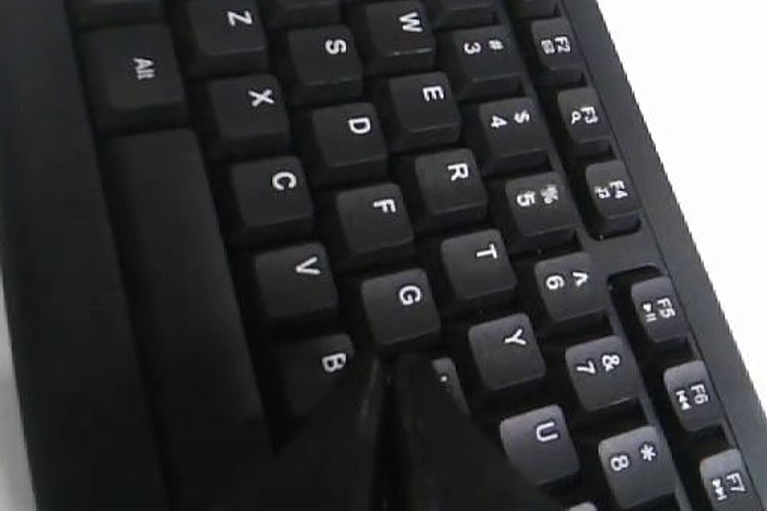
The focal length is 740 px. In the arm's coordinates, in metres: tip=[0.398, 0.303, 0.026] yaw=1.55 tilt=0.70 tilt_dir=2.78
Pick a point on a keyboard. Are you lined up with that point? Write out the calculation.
Keyboard: at (351, 120)
Where the gripper would land, going straight down: (356, 450)
Gap right in the picture ≈ -0.002 m
Gap up in the picture ≈ 0.067 m
Picture right, in the arm's axes = (cos(yaw), sin(yaw)) = (cos(1.55), sin(1.55)) = (0.021, 1.000)
Picture up, in the arm's axes = (-sin(yaw), cos(yaw)) = (-1.000, 0.021)
Move = gap right * picture right + gap up * picture up = -0.002 * (0.021, 1.000) + 0.067 * (-1.000, 0.021) = (-0.067, -0.001) m
Goal = tip + move = (0.398, 0.303) + (-0.067, -0.001) = (0.331, 0.302) m
Length of the move = sqrt((-0.067)^2 + (-0.001)^2) = 0.067 m
Lined up (within 0.02 m)? 0.067 >= 0.02, so no
